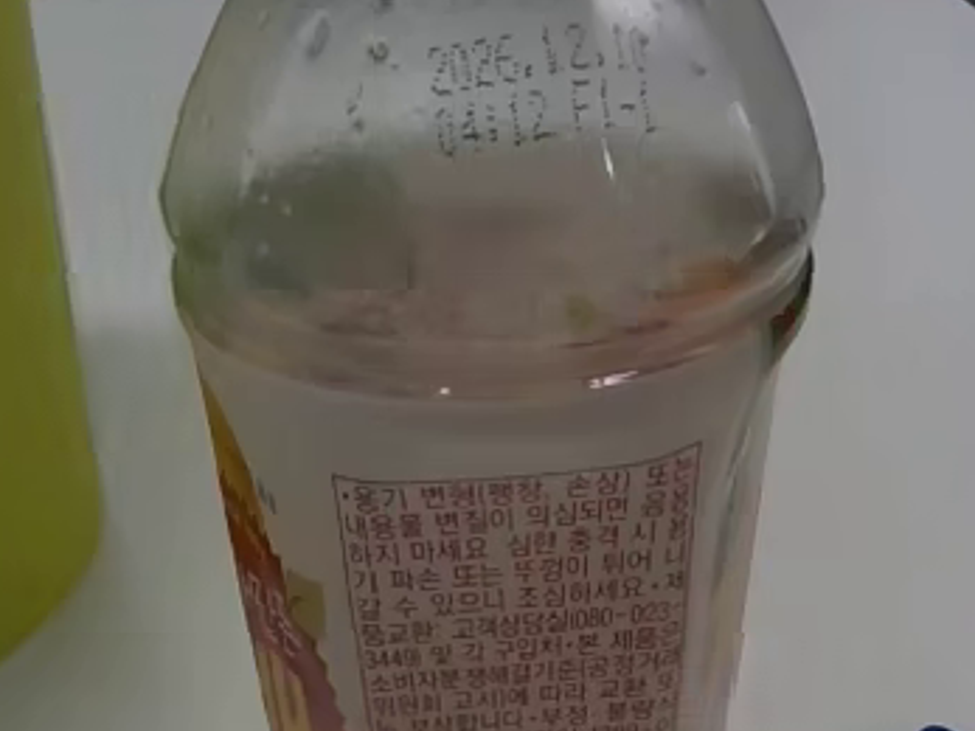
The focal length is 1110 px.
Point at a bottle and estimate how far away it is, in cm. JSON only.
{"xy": [493, 231], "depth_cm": 9.0}
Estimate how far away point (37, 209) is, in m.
0.246
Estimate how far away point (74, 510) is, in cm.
28.2
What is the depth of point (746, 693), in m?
0.248
